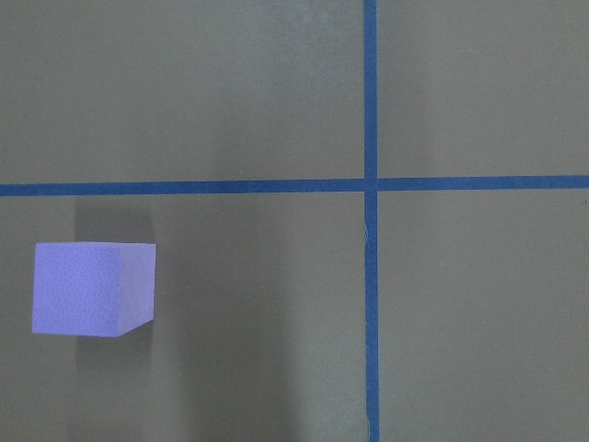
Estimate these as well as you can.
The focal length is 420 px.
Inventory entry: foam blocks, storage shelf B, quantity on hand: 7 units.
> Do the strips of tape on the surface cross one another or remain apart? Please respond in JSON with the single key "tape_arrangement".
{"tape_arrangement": "crossing"}
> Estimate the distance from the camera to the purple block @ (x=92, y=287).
28.4 cm
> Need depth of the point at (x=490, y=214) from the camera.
33.0 cm
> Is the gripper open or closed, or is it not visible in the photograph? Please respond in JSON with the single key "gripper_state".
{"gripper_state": "not visible"}
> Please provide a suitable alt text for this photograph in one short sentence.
A purple block rests on a grey surface marked with crossing lines of blue tape.
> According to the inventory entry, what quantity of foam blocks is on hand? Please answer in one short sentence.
The quantity of foam blocks on hand is 7 units.
